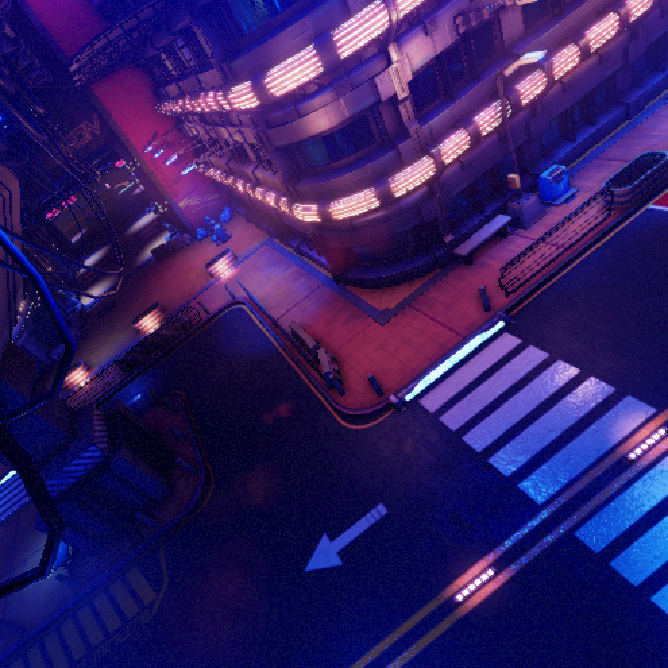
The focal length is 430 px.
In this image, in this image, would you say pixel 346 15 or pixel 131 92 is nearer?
pixel 346 15

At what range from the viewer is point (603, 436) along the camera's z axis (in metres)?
11.4

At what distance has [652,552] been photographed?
9.26 m

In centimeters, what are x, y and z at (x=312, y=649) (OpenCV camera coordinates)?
(-56, 804, 1037)

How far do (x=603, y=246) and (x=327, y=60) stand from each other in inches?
437

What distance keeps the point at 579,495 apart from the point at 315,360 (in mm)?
10487

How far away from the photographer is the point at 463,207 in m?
19.2

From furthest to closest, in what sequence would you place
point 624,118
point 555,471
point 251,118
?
point 624,118, point 251,118, point 555,471

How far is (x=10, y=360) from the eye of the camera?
1349 cm

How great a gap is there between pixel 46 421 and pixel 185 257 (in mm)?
23292

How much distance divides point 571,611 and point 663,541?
2.41m

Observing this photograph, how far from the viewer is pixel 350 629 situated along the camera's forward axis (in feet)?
34.1

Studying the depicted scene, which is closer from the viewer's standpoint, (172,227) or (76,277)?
(172,227)

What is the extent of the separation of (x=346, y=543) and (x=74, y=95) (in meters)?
35.5

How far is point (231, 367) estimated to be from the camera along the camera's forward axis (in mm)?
21001

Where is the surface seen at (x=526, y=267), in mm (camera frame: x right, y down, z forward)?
(6630, -2217, 15886)

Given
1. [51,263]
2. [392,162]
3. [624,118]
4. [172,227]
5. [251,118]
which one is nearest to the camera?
[392,162]

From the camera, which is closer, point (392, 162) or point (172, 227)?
point (392, 162)

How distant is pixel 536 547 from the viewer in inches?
399

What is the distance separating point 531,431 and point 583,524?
8.97 feet

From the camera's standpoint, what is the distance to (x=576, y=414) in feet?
39.6

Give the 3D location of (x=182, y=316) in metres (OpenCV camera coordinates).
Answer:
(-9.17, -0.99, 25.46)

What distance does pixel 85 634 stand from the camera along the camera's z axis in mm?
13413
